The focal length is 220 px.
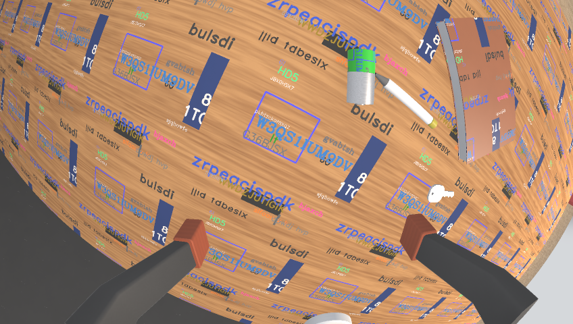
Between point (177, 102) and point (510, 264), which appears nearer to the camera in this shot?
point (177, 102)

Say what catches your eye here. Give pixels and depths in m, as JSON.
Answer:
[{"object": "book", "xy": [479, 84], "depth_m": 0.177}, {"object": "pen", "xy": [407, 100], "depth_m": 0.195}, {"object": "battery", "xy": [361, 76], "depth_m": 0.175}, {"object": "key", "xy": [438, 193], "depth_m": 0.238}]

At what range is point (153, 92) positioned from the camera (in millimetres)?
202

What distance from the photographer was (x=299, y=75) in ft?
0.654

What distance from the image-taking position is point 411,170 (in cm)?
23.1

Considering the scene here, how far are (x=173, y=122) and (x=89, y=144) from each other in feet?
0.498

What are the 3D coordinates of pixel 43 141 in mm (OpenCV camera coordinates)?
(-422, -36, 216)

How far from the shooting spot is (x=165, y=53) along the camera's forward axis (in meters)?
0.189

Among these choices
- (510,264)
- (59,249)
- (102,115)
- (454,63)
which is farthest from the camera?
(510,264)

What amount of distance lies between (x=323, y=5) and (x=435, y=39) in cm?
13.1

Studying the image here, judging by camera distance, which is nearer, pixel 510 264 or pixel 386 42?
pixel 386 42

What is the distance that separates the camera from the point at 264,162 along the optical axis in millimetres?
228

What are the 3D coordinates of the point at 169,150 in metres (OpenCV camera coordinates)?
(-0.130, -0.013, 0.223)

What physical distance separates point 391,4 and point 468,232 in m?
0.354

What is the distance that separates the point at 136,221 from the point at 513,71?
594 mm

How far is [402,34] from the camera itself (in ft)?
0.597

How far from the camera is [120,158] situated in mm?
226

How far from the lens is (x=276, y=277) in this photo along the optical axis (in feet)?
0.930
